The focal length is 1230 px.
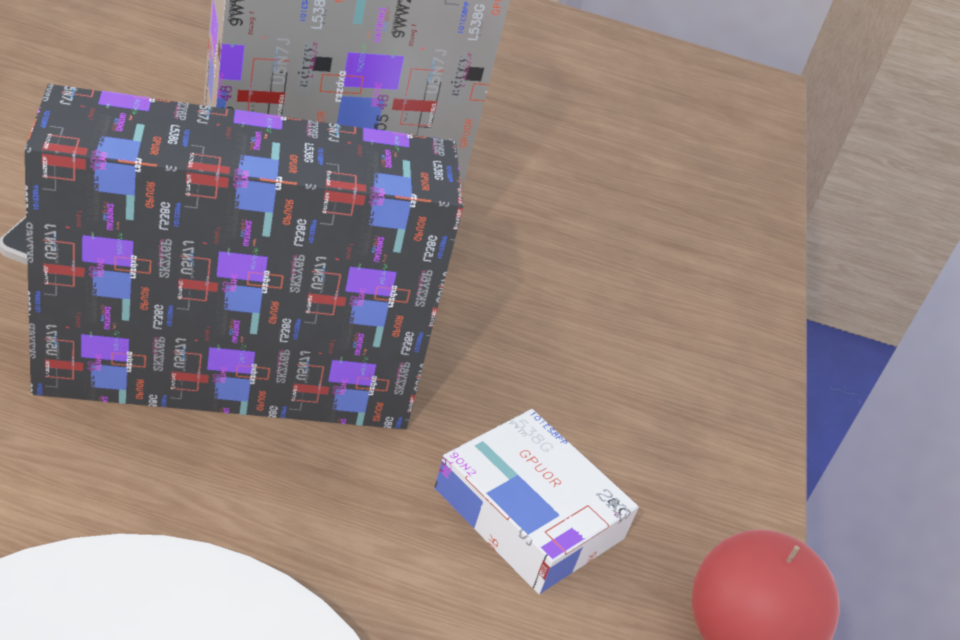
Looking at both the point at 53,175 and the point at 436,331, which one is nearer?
the point at 53,175

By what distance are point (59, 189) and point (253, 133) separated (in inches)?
3.81

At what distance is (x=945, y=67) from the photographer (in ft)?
5.853

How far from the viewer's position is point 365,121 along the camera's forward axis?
0.730 metres

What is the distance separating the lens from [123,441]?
0.658 m

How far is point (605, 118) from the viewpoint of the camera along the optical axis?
103.1cm

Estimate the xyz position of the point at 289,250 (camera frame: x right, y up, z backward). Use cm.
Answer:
(-9.5, 3.5, -61.7)

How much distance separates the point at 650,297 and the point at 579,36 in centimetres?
37.3

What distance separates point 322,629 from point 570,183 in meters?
0.468

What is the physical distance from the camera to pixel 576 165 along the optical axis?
965 mm

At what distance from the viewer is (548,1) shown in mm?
1177

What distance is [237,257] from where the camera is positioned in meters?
0.617

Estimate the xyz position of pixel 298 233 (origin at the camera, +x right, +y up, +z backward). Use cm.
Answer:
(-9.0, 4.3, -61.0)

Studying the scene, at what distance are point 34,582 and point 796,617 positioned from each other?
356mm

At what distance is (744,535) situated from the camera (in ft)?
2.042

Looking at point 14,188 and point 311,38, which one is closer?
point 311,38

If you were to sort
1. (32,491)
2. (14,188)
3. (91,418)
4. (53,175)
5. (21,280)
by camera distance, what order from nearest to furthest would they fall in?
(53,175) → (32,491) → (91,418) → (21,280) → (14,188)
